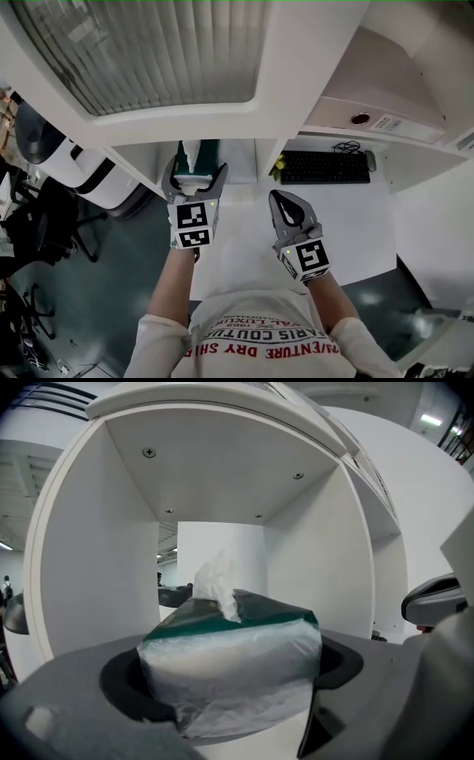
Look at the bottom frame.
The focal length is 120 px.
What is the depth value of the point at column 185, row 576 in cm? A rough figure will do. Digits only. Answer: 125
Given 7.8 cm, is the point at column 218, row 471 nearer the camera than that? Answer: no
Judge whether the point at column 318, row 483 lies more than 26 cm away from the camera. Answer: no
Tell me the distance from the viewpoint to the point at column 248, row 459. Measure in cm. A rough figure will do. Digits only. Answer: 11
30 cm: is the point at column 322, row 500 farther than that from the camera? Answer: no
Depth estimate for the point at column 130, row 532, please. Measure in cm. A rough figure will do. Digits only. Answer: 12
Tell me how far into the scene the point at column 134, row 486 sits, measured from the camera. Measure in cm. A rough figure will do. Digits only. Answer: 12
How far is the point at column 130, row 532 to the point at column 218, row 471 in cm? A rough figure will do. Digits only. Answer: 14
